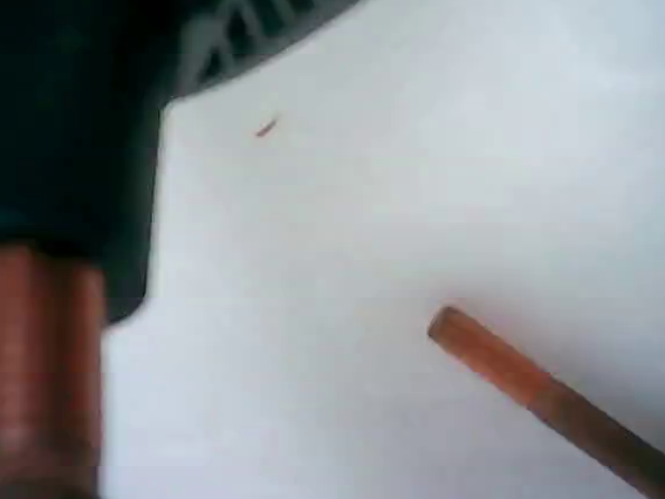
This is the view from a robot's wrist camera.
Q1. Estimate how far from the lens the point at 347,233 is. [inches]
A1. 7 inches

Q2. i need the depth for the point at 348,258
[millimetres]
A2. 173 millimetres

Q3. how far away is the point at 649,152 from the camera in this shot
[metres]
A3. 0.14 metres

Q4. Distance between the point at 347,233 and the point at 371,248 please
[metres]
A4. 0.01 metres

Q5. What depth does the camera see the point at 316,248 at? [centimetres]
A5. 17 centimetres

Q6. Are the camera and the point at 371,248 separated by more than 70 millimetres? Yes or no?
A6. Yes

